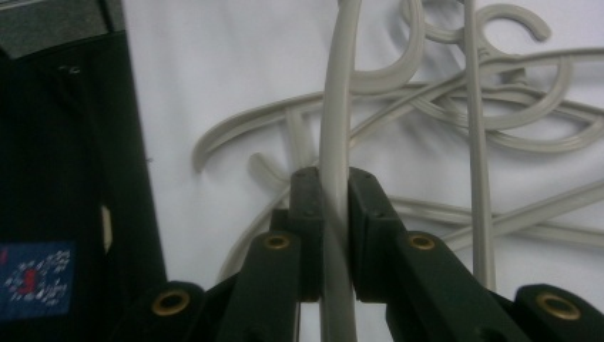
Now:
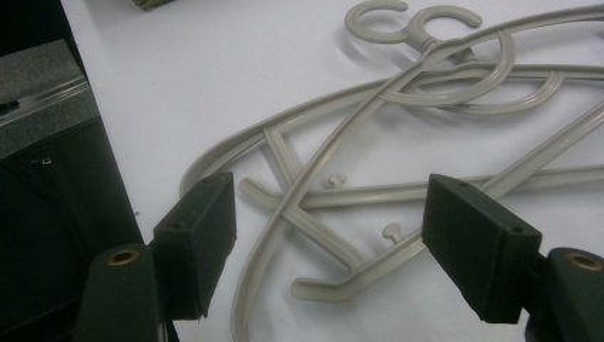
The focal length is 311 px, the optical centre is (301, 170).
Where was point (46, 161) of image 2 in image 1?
[74, 70]
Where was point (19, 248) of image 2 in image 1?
[40, 160]
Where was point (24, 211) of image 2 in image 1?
[47, 124]
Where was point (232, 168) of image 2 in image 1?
[248, 138]
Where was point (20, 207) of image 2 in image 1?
[44, 118]
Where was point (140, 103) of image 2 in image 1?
[170, 43]
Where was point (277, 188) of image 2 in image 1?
[285, 171]
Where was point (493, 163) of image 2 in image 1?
[502, 198]
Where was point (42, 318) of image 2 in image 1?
[54, 228]
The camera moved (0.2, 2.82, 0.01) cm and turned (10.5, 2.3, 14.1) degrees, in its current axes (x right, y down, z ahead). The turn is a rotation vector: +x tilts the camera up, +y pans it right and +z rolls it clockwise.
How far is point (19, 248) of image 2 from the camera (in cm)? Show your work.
In image 1: (40, 160)
Lens distortion: small
Corrected for the turn = (40, 160) rotated by (-10.5, -2.3, -14.1) degrees = (23, 288)
Disparity in y = 288 - 248 = 40 px
Pixels from centre = 288 - 170 = 118 px
Depth = (focal length * move down - pixels from centre * move ahead) / disparity = (311 * 2.82 - 118 * 0.01) / 40 = (877.02 - 1.18) / 40 = 875.84 / 40 = 21.9 cm
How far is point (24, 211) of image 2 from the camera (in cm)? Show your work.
In image 1: (47, 124)
Lens distortion: small
Corrected for the turn = (47, 124) rotated by (-10.5, -2.3, -14.1) degrees = (27, 248)
Disparity in y = 248 - 211 = 37 px
Pixels from centre = 248 - 170 = 78 px
Depth = (focal length * move down - pixels from centre * move ahead) / disparity = (311 * 2.82 - 78 * 0.01) / 37 = (877.02 - 0.78) / 37 = 876.24 / 37 = 23.7 cm
